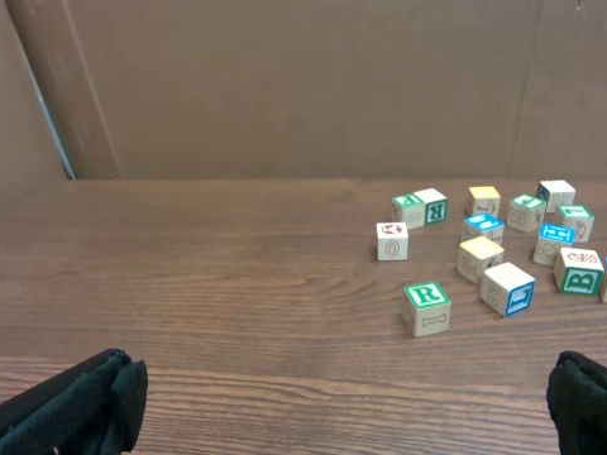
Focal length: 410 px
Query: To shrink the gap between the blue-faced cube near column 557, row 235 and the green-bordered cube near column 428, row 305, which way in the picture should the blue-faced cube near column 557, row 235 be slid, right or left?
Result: left
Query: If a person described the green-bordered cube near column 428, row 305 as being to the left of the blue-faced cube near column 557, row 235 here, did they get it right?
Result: yes
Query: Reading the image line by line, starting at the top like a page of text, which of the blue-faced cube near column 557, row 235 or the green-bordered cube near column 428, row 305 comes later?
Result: the green-bordered cube
